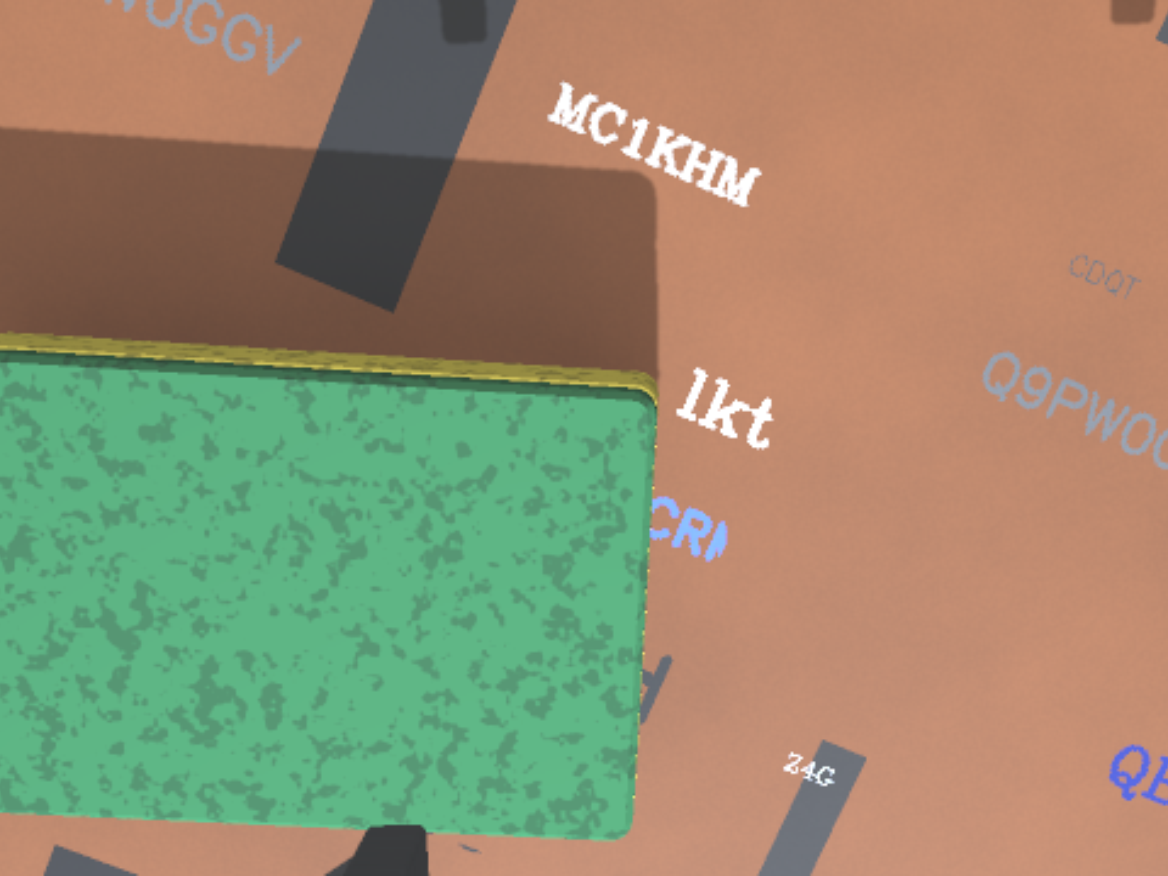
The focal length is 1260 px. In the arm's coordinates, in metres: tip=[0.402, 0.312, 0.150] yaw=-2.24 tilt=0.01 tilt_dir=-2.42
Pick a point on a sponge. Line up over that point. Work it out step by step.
Sponge: pixel (290, 587)
Going straight down, the gripper lands at: (785, 618)
Offset right in the image ~ -0.067 m
Offset up in the image ~ 0.014 m
Image right, in the arm's axes = (cos(yaw), sin(yaw)) = (cos(-2.24), sin(-2.24)) = (-0.620, -0.784)
Image up, in the arm's axes = (-sin(yaw), cos(yaw)) = (0.784, -0.620)
Move = offset right * image right + offset up * image up = -0.067 * (-0.620, -0.784) + 0.014 * (0.784, -0.620) = (0.053, 0.044) m
New position = tip + move = (0.402, 0.312) + (0.053, 0.044) = (0.455, 0.356) m
Distance to move = sqrt(0.053**2 + 0.044**2) = 0.069 m
Lined up already (within 0.02 m)? 0.069 >= 0.02, so no
